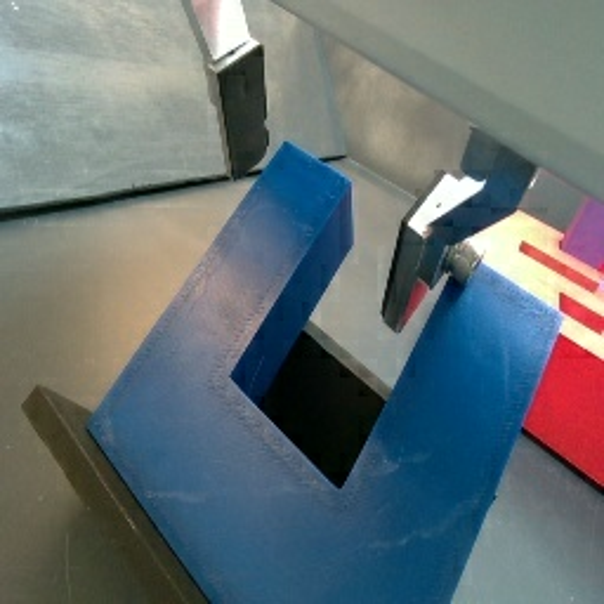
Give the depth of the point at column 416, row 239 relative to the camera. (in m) 0.101 metres
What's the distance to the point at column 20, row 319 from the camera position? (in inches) 6.8 inches
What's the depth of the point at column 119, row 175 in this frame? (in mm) 274 millimetres
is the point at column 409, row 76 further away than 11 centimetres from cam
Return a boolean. false
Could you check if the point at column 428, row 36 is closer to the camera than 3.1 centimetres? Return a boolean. false
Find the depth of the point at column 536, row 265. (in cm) 27.6 centimetres
